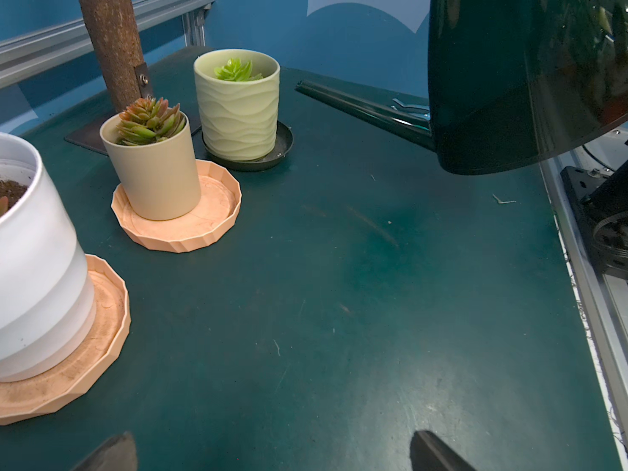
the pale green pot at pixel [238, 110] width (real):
9.9 centimeters
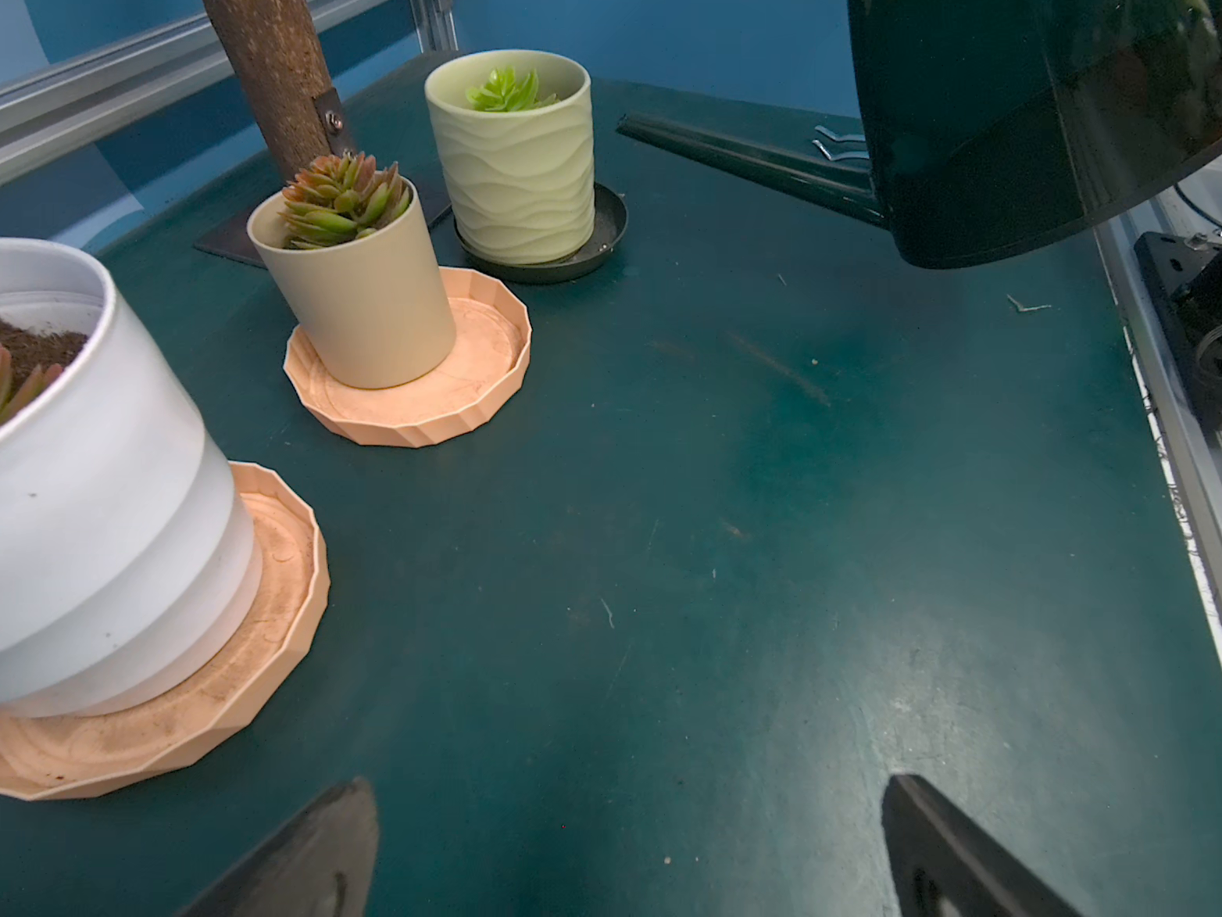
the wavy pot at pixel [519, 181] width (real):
10.1 centimeters
